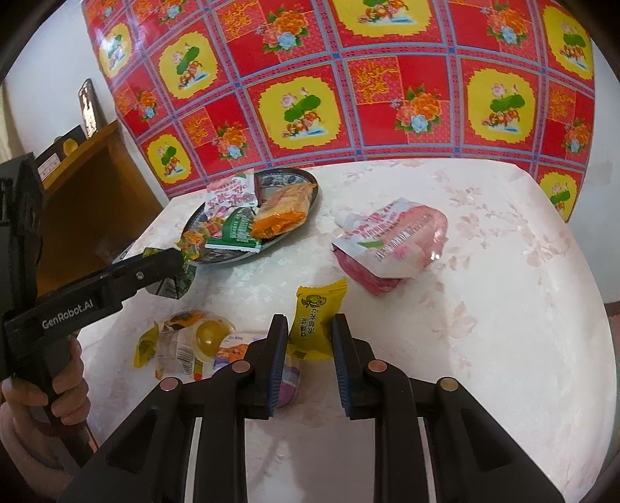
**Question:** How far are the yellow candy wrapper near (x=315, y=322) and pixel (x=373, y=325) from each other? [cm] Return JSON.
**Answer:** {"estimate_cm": 4.9}

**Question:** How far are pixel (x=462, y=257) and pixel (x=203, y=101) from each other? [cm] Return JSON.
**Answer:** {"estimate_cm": 40.6}

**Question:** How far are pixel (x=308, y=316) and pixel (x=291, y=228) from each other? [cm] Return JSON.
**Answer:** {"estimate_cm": 8.9}

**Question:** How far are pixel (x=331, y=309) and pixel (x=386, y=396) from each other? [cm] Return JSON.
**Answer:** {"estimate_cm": 6.1}

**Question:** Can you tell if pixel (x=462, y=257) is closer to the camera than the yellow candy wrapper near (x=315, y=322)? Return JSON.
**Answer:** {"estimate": false}

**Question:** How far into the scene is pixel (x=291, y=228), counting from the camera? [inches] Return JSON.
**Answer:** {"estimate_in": 7.4}

